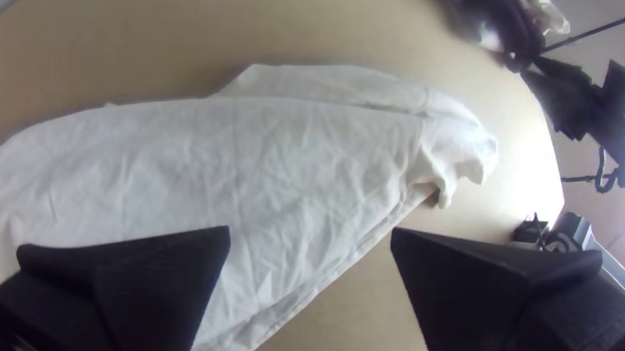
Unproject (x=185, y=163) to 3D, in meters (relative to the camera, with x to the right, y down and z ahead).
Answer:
(-0.102, -0.009, 0.213)

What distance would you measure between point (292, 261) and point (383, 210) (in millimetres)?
105

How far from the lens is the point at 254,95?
243 mm

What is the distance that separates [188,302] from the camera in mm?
77

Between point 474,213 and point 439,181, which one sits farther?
point 474,213

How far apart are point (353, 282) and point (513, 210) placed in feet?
1.083

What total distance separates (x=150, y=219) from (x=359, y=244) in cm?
19.6

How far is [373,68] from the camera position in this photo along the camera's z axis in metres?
0.312

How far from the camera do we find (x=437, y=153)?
0.290 m

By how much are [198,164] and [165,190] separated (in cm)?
3.5

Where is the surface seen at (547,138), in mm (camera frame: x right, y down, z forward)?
(530, -76, 474)

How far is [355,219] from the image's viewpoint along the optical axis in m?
0.262

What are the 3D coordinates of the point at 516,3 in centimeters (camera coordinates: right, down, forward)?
(34.5, -28.2, 31.7)

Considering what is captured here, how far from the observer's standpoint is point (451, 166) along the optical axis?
0.306 metres

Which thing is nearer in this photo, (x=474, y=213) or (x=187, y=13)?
(x=187, y=13)

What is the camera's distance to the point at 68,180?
166 mm

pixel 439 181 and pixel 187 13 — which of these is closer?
pixel 187 13

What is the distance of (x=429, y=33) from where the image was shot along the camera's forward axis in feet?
1.160

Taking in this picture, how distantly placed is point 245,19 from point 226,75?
7.0cm

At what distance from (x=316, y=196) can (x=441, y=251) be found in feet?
0.581

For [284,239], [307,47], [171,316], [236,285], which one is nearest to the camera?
[171,316]

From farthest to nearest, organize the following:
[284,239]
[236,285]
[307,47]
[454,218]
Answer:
[454,218]
[307,47]
[284,239]
[236,285]

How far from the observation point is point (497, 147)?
1.095 feet
